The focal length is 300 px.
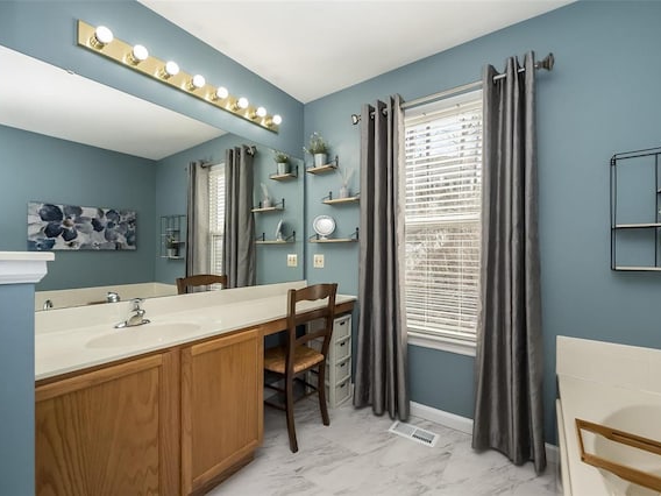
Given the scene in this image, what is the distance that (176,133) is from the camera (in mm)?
1906

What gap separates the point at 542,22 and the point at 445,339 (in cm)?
198

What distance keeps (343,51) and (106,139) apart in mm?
1542

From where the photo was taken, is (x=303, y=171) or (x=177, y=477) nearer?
(x=177, y=477)

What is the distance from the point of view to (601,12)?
1519mm

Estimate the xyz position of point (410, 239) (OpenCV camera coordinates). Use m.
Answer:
(0.60, -0.06, 2.23)

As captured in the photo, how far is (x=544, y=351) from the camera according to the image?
5.48 feet

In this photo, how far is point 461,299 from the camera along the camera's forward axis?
2.02 metres

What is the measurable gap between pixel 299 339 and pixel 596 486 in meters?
1.40

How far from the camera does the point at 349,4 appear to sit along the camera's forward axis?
1.67 m

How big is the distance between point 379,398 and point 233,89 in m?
2.45

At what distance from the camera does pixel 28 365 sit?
0.85m

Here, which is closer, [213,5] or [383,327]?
[213,5]

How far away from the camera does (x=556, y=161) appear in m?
1.65

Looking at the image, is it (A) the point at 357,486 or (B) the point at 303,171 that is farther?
(B) the point at 303,171

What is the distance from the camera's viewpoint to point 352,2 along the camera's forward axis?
1.66 meters

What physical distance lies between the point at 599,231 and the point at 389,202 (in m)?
1.18

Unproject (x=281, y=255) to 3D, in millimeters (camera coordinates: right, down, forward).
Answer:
(-416, 66, 2627)

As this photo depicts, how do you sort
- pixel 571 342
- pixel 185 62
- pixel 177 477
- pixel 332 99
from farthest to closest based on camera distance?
pixel 332 99, pixel 185 62, pixel 571 342, pixel 177 477

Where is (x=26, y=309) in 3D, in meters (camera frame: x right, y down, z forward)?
(-0.81, 0.16, 0.84)

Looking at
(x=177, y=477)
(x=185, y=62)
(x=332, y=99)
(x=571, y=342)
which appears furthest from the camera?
(x=332, y=99)

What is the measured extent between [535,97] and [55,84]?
2437mm

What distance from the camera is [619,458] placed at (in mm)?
1158
